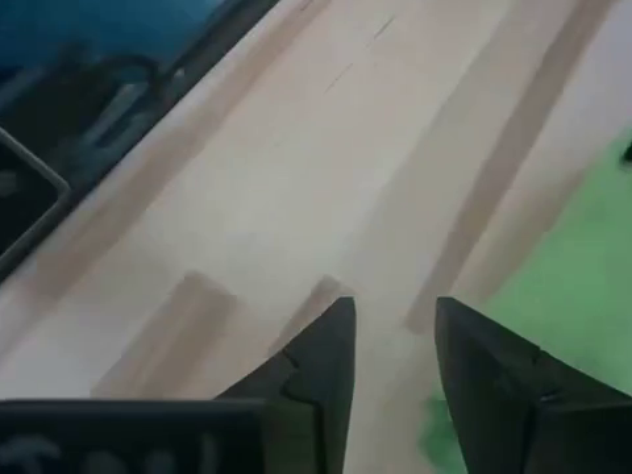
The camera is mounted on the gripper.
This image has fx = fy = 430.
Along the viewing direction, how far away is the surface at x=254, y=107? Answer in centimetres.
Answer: Maybe 20.2 centimetres.
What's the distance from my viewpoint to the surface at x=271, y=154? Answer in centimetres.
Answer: Close to 19.2 centimetres.
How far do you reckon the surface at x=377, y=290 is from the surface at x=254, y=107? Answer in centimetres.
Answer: I'd say 10.3 centimetres.
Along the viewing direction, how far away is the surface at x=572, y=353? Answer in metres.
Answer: Approximately 0.155 metres.
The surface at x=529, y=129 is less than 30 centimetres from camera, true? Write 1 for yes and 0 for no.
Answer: 1
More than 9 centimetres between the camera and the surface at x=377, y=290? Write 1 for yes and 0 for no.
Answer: 1
